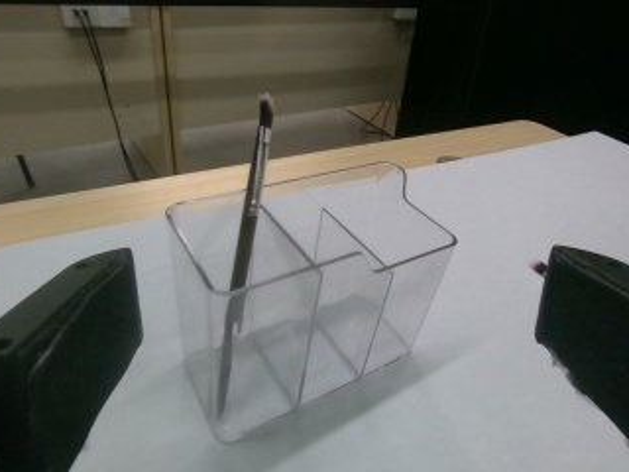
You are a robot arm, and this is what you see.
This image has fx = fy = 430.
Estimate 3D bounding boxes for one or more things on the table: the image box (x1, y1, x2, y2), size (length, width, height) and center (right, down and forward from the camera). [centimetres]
1. clear plastic organizer: [167, 163, 456, 442], [13.0, 6.4, 10.0], [-0.2, 3.0, 21.9] cm

